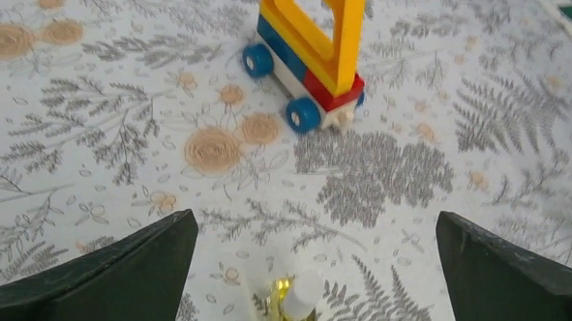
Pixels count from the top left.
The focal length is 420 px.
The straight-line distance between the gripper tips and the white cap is 6.4 cm.
